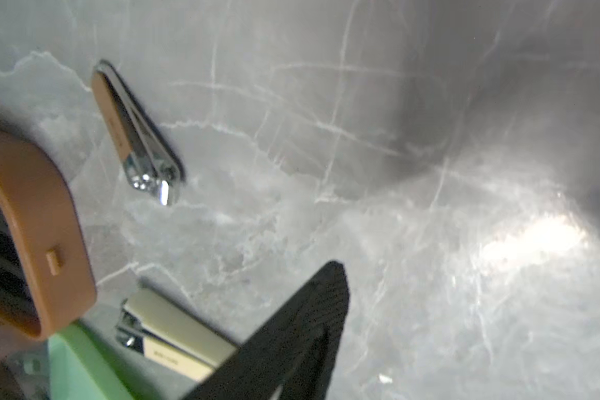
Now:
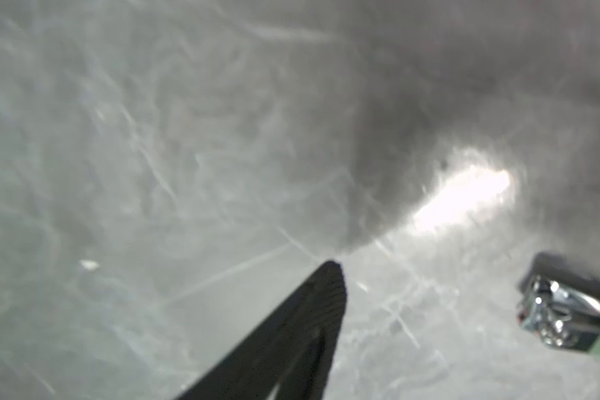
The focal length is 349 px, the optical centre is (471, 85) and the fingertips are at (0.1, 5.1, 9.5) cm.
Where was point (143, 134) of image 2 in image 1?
[487, 303]
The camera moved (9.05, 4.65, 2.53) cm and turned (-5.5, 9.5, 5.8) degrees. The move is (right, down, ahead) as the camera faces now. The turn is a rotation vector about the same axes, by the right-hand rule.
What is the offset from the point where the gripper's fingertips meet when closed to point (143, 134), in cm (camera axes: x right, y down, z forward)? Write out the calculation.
In image 1: (487, 303)
Lens distortion: small
With the camera's turn undone = (487, 303) rotated by (5.5, -9.5, -5.8) degrees = (449, 259)
Parallax in x = 449 − 143 = 306 px
Pixels from centre = 449 − 471 = -22 px
Depth = (focal length × move right − pixels from centre × move ahead) / parallax = (349 × 9.05 − (-22) × 2.53) / 306 = (3158.45 − (-55.66)) / 306 = 3214.11 / 306 = 10.5 cm
Right of the camera = (x − centre x) × depth / focal length = (143 − 471) × 10.5 / 349 = -9.9 cm
Down from the camera = (y − centre y) × depth / focal length = (134 − 85) × 10.5 / 349 = 1.5 cm
Offset = (right, down, depth) − fingertips = (-9.9, 1.5, 10.5) − (0.1, 5.1, 9.5) = (-10.0, -3.6, 1.0) cm
Between the fingers? no
